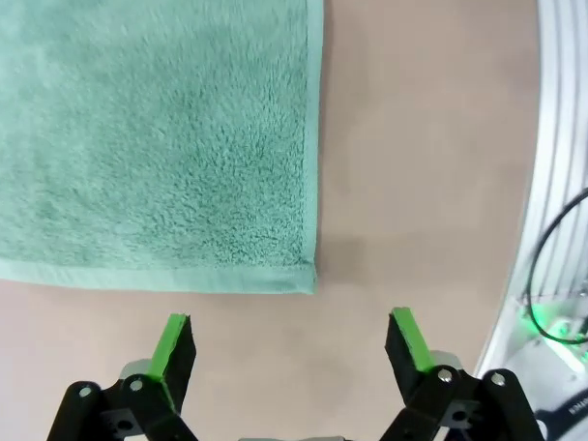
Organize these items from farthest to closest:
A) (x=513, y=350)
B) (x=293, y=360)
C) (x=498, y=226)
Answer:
(x=513, y=350), (x=293, y=360), (x=498, y=226)

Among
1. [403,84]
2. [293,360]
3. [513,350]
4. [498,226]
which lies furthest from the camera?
[513,350]

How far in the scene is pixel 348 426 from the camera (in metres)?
0.237

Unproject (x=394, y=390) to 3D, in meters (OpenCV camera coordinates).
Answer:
(0.071, 0.120, 0.223)

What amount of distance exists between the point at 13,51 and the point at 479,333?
1.163 feet

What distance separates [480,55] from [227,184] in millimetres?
149

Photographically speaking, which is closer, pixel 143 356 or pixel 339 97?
pixel 339 97

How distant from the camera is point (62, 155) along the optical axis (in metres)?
0.171

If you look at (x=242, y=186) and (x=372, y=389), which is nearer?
(x=242, y=186)

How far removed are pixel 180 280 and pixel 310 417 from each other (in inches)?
5.56

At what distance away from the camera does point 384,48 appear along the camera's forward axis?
0.501ft

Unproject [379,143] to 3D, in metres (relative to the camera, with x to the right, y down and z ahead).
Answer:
(0.042, -0.038, 0.168)

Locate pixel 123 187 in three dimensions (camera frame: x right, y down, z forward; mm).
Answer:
(-94, -18, 177)

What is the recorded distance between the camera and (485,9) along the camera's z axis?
141mm

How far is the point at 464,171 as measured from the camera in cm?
17.1

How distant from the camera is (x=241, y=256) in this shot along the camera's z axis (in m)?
0.189

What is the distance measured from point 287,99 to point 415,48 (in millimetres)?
69

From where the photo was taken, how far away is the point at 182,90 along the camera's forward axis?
16.1cm

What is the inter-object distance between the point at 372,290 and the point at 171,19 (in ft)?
0.598

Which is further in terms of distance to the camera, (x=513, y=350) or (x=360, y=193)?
(x=513, y=350)

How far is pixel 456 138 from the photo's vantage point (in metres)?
0.166

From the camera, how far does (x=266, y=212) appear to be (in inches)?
7.12

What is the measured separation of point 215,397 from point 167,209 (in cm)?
14.3
